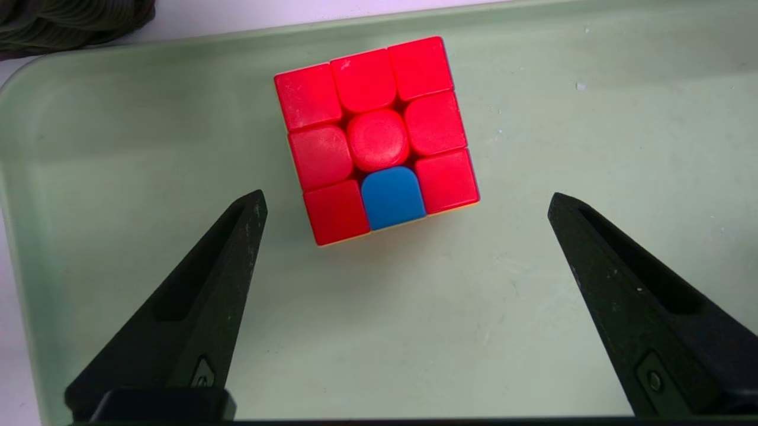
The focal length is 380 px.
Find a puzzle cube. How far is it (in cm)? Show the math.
Pixel: (379, 139)
Edge pixels: (356, 54), (399, 224)
Size in the image = √((399 − 356)² + (224 − 54)²) = 175 px
Real size ≈ 5.5 cm
Depth = focal length × real size / size in the image = 380 × 5.5 / 175 = 11.9 cm
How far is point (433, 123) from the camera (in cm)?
12.1
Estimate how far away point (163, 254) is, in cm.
17.3
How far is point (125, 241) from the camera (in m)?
0.172
